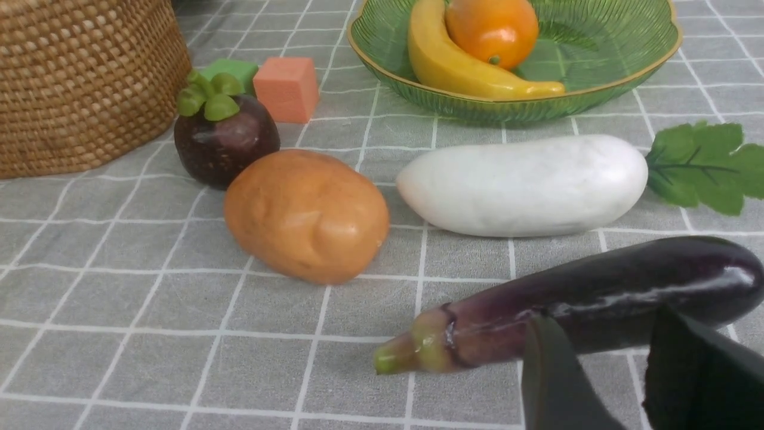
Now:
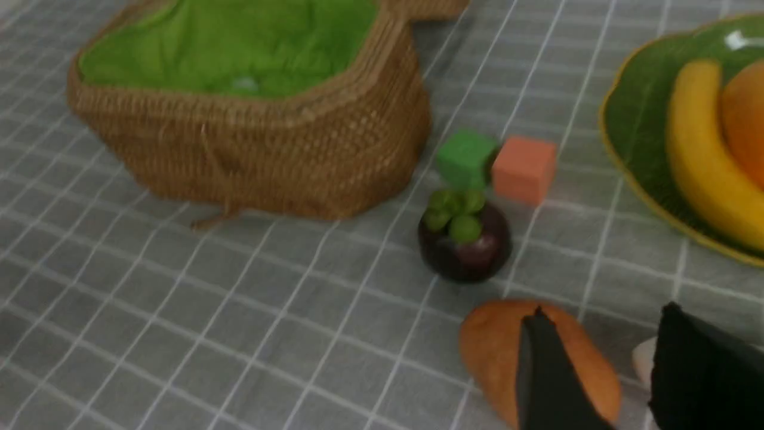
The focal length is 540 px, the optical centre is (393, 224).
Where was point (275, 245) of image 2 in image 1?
[5, 206]
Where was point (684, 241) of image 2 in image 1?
[434, 123]
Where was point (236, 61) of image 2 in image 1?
out of view
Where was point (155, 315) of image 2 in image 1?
out of view
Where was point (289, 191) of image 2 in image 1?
[10, 118]
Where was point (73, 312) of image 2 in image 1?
out of view
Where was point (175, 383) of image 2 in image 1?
out of view
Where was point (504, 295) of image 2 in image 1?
hidden
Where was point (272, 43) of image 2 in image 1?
out of view
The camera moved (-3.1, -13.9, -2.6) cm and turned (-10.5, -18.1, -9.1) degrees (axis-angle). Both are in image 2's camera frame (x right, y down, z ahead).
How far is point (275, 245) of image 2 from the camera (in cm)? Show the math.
In image 1: (5, 206)
Lens distortion: small
Without the rotation = (5, 206) rotated by (10.5, 18.1, 9.1) degrees = (228, 73)
Disparity in y = 73 - 245 = -172 px
Pixels from centre = 73 - 224 = -151 px
Depth = (focal length * move down - pixels from centre * move ahead) / disparity = (540 * (-13.9) - (-151) * (-2.6)) / (-172) = (-7506 - 392.6) / (-172) = -7898.6 / (-172) = 45.9 cm
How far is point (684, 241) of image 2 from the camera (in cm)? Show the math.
In image 1: (434, 123)
Lens distortion: small
Without the rotation = (434, 123) rotated by (10.5, 18.1, 9.1) degrees = (651, 25)
Disparity in y = 25 - 241 = -216 px
Pixels from centre = 25 - 224 = -199 px
Depth = (focal length * move down - pixels from centre * move ahead) / disparity = (540 * (-13.9) - (-199) * (-2.6)) / (-216) = (-7506 - 517.4) / (-216) = -8023.4 / (-216) = 37.1 cm
